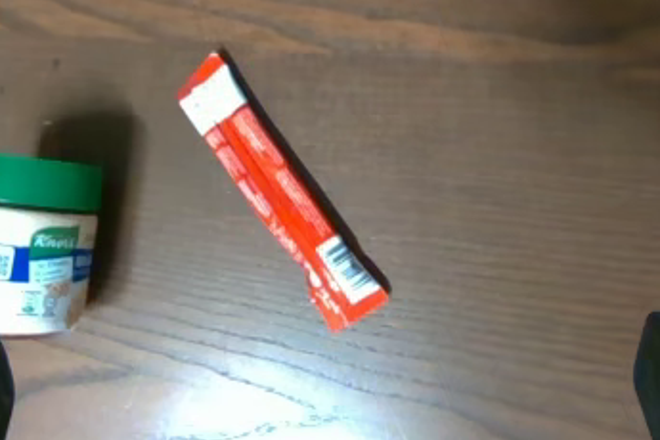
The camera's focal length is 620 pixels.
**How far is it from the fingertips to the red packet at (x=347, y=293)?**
About 0.209 m.

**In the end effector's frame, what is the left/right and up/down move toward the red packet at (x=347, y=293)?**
Right: 0.017 m and down: 0.116 m.

